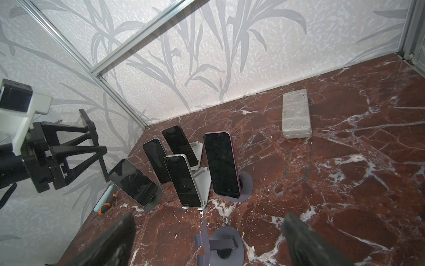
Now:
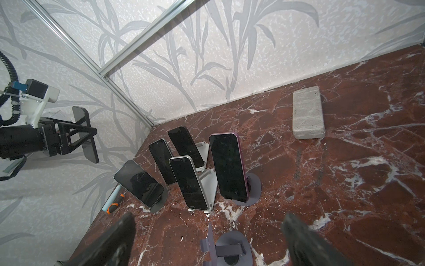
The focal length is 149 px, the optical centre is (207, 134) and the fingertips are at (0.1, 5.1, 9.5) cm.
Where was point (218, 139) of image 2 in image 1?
[211, 138]
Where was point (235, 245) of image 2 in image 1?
[228, 239]
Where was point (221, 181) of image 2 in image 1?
[215, 179]
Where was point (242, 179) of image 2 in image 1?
[234, 177]
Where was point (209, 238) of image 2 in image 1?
[203, 234]
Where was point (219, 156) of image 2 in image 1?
[213, 155]
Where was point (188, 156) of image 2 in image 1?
[182, 154]
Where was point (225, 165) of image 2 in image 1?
[218, 163]
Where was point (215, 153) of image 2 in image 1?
[209, 152]
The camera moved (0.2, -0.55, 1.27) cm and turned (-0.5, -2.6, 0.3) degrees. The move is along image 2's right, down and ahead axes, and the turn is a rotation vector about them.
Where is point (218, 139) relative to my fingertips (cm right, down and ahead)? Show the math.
In image 1: (211, 138)
Lens distortion: small
Corrected for the turn = (211, 138) rotated by (0.5, 2.6, -0.3) degrees = (218, 137)
Disparity in y = 137 − 139 = -2 px, too small to triangulate
Depth by eye ≈ 32.2 cm
Right of the camera = (x − centre x) × depth ÷ focal length = (218 − 207) × 32.2 ÷ 149 = 2.4 cm
Down from the camera = (y − centre y) × depth ÷ focal length = (139 − 134) × 32.2 ÷ 149 = 1.1 cm
Offset = (right, down, depth) − fingertips = (2.4, 1.1, 32.2) − (0.1, 5.1, 9.5) = (2.3, -4.0, 22.7) cm
If I closed now, would that point be between the fingertips? no
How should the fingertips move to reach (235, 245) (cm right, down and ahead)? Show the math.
In image 1: (228, 239)
Lens distortion: small
Corrected for the turn = (228, 239) rotated by (0.5, 2.6, -0.3) degrees = (235, 238)
Disparity in y = 238 − 245 = -7 px, too small to triangulate
Depth by eye ≈ 29.9 cm
Right of the camera ≈ 5.7 cm
Down from the camera ≈ 20.8 cm
Offset = (right, down, depth) − fingertips = (5.7, 20.8, 29.9) − (0.1, 5.1, 9.5) = (5.6, 15.7, 20.4) cm
If I closed now, would that point be between the fingertips? no
